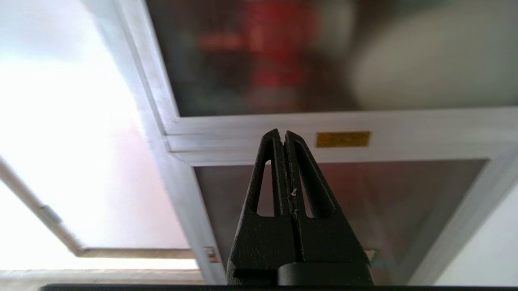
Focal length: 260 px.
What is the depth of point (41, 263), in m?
1.22
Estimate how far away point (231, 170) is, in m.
0.51
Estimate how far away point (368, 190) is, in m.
0.54
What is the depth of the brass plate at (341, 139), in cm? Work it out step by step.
Real span ≈ 9.3 cm
Opposite edges: (316, 140), (369, 138)
Apparent span = √((369 − 316)² + (140 − 138)²) = 53 px
Distance from the camera = focal length × real span ÷ apparent span = 260 × 9.3 ÷ 53 = 45.6 cm
